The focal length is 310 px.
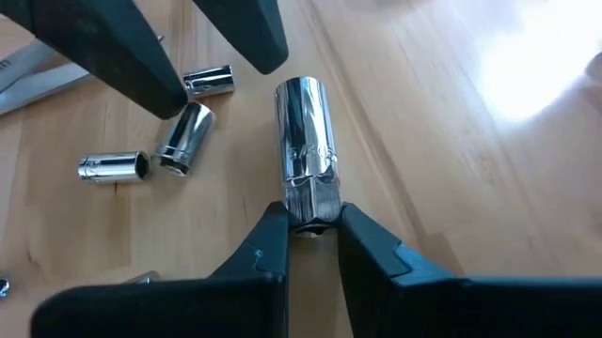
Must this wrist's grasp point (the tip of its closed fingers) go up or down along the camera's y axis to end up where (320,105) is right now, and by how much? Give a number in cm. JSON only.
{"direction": "up", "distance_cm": 4.1}

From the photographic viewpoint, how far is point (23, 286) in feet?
0.317

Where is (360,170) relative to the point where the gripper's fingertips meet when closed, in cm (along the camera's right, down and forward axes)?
(1.3, -1.7, 1.0)

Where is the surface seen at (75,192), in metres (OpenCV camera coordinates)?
(-0.082, 0.009, 0.111)

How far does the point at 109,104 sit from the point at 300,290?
109mm

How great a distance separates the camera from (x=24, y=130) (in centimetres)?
12.2

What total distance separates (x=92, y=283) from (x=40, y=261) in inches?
0.78

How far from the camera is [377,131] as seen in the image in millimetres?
128

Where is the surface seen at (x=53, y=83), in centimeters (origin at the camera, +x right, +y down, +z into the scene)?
(-10.5, -3.6, 13.0)

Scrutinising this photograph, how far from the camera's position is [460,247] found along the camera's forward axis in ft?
0.353

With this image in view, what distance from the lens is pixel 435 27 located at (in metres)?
0.158

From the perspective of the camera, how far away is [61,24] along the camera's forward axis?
6.3 centimetres

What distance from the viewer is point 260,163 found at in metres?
0.119

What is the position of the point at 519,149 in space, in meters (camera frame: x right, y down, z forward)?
(0.091, -0.007, 0.127)

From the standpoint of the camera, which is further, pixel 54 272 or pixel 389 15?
pixel 389 15

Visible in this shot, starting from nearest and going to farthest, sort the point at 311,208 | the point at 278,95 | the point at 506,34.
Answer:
1. the point at 311,208
2. the point at 278,95
3. the point at 506,34

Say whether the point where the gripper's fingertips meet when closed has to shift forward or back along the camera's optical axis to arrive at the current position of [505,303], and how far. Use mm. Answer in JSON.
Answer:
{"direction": "back", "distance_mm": 73}

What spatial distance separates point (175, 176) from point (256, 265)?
65mm

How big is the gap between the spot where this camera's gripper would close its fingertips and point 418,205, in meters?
0.034

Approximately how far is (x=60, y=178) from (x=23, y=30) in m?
0.088

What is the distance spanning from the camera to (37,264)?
0.100 meters

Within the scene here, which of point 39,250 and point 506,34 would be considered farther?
point 506,34

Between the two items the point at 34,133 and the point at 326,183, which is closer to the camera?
the point at 326,183

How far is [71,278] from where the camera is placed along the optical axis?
0.098m

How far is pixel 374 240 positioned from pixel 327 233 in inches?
1.13

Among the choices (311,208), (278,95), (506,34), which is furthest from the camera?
(506,34)

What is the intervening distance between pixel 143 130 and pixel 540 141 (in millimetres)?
165
